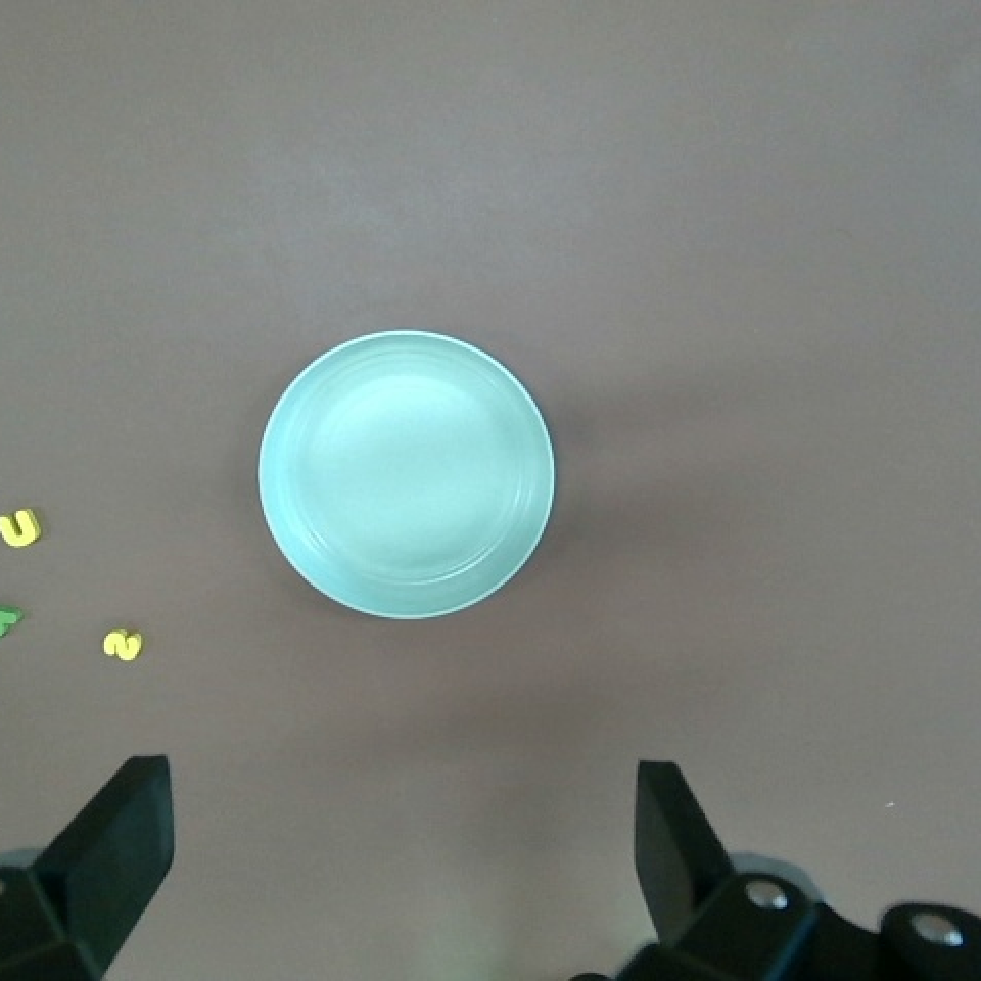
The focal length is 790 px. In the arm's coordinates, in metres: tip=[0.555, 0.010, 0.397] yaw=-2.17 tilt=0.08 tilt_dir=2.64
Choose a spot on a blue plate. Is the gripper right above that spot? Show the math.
Blue plate: at (407, 460)
Going straight down, the gripper lands at: (438, 466)
Offset right in the image ≈ -0.022 m
Offset up in the image ≈ 0.003 m
Image right, in the arm's axes = (cos(yaw), sin(yaw)) = (cos(-2.17), sin(-2.17)) = (-0.564, -0.826)
Image up, in the arm's axes = (-sin(yaw), cos(yaw)) = (0.826, -0.564)
Move = offset right · image right + offset up · image up = -0.022 · (-0.564, -0.826) + 0.003 · (0.826, -0.564) = (0.015, 0.016) m
Goal = tip + move = (0.555, 0.010) + (0.015, 0.016) = (0.570, 0.026) m
Length of the move = √(0.015² + 0.016²) = 0.022 m
Lined up (within 0.02 m)? 0.022 ≥ 0.02, so no
